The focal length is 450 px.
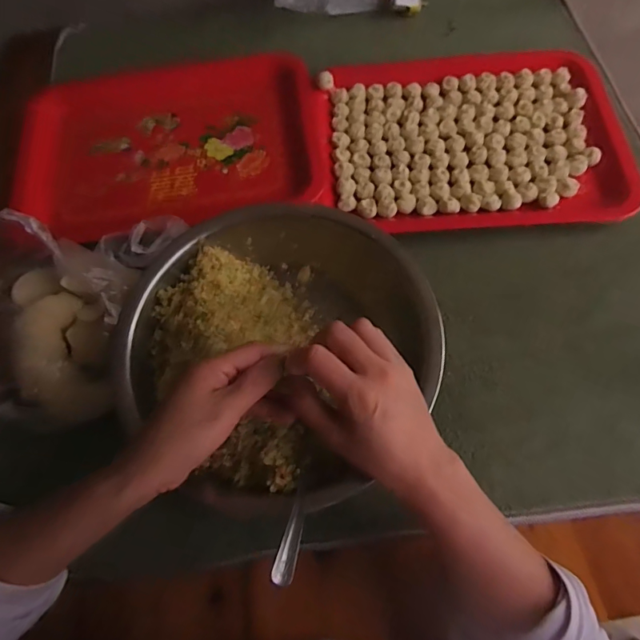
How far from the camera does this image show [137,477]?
0.286 metres

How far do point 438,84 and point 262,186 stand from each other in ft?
0.892

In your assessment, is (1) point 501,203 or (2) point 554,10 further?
(2) point 554,10

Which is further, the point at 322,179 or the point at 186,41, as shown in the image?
the point at 186,41

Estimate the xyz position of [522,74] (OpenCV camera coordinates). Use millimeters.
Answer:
(261, -317, 584)

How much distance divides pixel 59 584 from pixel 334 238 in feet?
1.220

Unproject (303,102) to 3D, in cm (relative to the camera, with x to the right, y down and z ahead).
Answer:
(-2.1, -28.0, 58.6)

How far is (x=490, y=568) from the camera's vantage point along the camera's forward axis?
1.000ft

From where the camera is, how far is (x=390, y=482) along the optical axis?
311 mm

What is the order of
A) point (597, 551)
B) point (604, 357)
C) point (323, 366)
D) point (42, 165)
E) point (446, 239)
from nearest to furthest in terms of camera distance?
point (323, 366) < point (597, 551) < point (604, 357) < point (446, 239) < point (42, 165)

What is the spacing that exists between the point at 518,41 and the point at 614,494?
60.2cm

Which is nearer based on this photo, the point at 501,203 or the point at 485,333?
the point at 485,333

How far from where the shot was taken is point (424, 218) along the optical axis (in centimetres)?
51.7

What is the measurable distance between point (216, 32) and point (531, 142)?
47.8 cm

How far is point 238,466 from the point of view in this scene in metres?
0.373

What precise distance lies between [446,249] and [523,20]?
39.6 centimetres

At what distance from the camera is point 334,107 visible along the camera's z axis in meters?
0.586

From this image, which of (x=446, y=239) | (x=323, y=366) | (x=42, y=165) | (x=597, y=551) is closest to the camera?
(x=323, y=366)

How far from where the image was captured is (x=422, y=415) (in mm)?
328

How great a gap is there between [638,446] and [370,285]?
28.9 cm

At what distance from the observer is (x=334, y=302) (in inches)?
19.44

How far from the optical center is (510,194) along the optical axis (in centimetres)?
51.4

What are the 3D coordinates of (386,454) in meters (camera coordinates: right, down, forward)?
(0.044, 0.090, 0.303)
